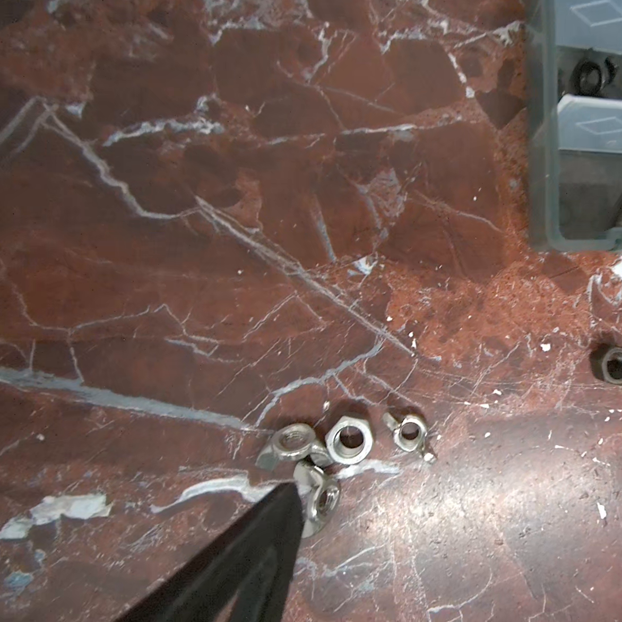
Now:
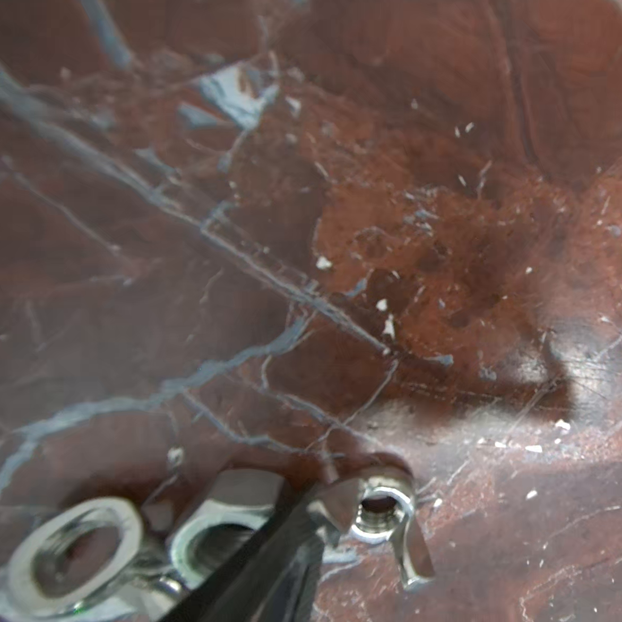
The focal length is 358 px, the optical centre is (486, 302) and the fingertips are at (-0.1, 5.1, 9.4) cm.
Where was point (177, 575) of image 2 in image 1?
[327, 460]
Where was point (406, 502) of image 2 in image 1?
[423, 431]
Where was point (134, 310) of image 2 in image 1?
[322, 340]
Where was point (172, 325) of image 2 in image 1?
[333, 346]
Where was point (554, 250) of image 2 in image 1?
[479, 307]
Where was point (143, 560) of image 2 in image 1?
[315, 448]
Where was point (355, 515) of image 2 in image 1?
[400, 438]
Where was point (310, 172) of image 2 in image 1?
[386, 286]
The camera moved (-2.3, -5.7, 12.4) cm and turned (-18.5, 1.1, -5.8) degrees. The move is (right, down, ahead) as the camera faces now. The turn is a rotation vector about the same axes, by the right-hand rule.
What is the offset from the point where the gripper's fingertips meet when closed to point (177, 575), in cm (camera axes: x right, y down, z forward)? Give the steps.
Same point in image 1: (327, 460)
Lens distortion: small
Without the rotation = (327, 460) rotated by (18.5, -1.1, 5.8) degrees = (322, 321)
Parallax in y = 321 − 575 = -254 px
Pixels from centre = 321 − 302 = 19 px
Depth = (focal length × move down − pixels from centre × move ahead) ÷ parallax = (358 × (-5.7) − 19 × 12.4) ÷ (-254) = (-2040.6 − 235.6) ÷ (-254) = -2276.2 ÷ (-254) = 9.0 cm
Right of the camera ≈ -7.8 cm
Down from the camera ≈ 6.4 cm
Offset = (right, down, depth) − fingertips = (-7.8, 6.4, 9.0) − (-0.1, 5.1, 9.4) = (-7.7, 1.3, -0.4) cm
Is that point where the fingertips would close? no
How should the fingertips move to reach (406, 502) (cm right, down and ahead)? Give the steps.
Same point in image 1: (423, 431)
Lens distortion: small
Without the rotation = (423, 431) rotated by (18.5, -1.1, 5.8) degrees = (413, 304)
Parallax in y = 304 − 502 = -198 px
Pixels from centre = 304 − 302 = 2 px
Depth = (focal length × move down − pixels from centre × move ahead) ÷ parallax = (358 × (-5.7) − 2 × 12.4) ÷ (-198) = (-2040.6 − 24.8) ÷ (-198) = -2065.4 ÷ (-198) = 10.4 cm
Right of the camera ≈ -2.3 cm
Down from the camera ≈ 5.4 cm
Offset = (right, down, depth) − fingertips = (-2.3, 5.4, 10.4) − (-0.1, 5.1, 9.4) = (-2.2, 0.3, 1.0) cm
Is that point where the fingertips would close? maybe
